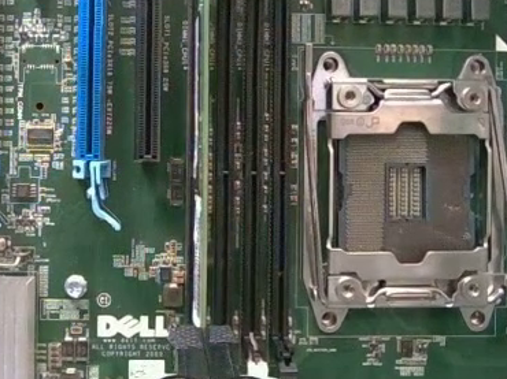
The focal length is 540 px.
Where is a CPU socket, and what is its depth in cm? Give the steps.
Pixel: (406, 168)
Endpoints: (406, 80), (408, 307)
Span in the image = sqrt((408 - 406)^2 + (307 - 80)^2) = 227 px
Real span: about 8.4 cm
Depth = focal length * real span / span in the image = 540 * 8.4 / 227 = 20.0 cm
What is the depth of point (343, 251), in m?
0.196
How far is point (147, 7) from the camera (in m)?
0.196
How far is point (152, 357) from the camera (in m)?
0.198
